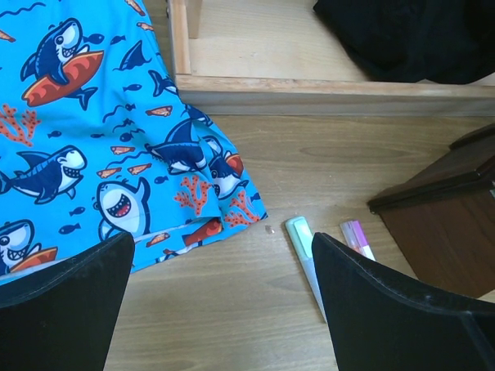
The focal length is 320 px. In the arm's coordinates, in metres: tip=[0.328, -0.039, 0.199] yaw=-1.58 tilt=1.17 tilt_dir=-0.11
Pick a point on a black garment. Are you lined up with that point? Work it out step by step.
Black garment: pixel (439, 41)
Spot straight below the gripper: (187, 267)
Offset right in the image ≈ 0.274 m
Offset up in the image ≈ 0.256 m
Image right, in the arm's axes = (cos(yaw), sin(yaw)) = (cos(-1.58), sin(-1.58)) = (-0.009, -1.000)
Image up, in the arm's axes = (-sin(yaw), cos(yaw)) = (1.000, -0.009)
Move = offset right × image right + offset up × image up = 0.274 × (-0.009, -1.000) + 0.256 × (1.000, -0.009) = (0.254, -0.276) m
Target = tip + move = (0.328, -0.039) + (0.254, -0.276) = (0.582, -0.315) m
Length of the move = √(0.254² + (-0.276)²) = 0.375 m
Lined up (within 0.02 m)? 0.375 ≥ 0.02, so no
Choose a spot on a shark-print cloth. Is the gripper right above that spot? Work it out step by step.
Shark-print cloth: pixel (90, 151)
Spot straight below the gripper: (187, 267)
Offset right in the image ≈ -0.103 m
Offset up in the image ≈ 0.113 m
Image right, in the arm's axes = (cos(yaw), sin(yaw)) = (cos(-1.58), sin(-1.58)) = (-0.009, -1.000)
Image up, in the arm's axes = (-sin(yaw), cos(yaw)) = (1.000, -0.009)
Move = offset right × image right + offset up × image up = -0.103 × (-0.009, -1.000) + 0.113 × (1.000, -0.009) = (0.114, 0.102) m
Target = tip + move = (0.328, -0.039) + (0.114, 0.102) = (0.442, 0.063) m
Length of the move = √(0.114² + 0.102²) = 0.153 m
Lined up (within 0.02 m)? 0.153 ≥ 0.02, so no
